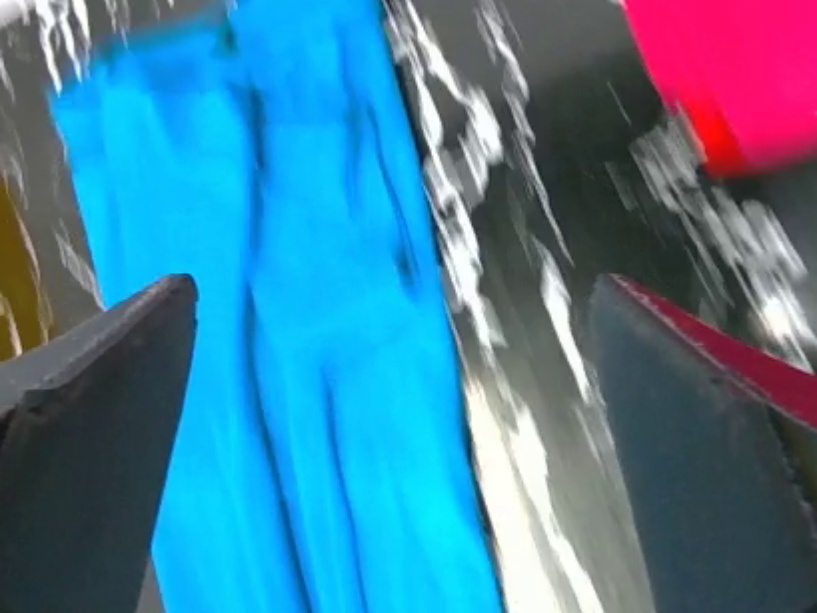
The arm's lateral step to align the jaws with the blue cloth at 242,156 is 8 cm left.
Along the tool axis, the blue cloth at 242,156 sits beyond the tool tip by 20 cm.
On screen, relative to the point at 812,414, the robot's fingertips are higher.
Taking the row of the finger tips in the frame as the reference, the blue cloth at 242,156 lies above it.
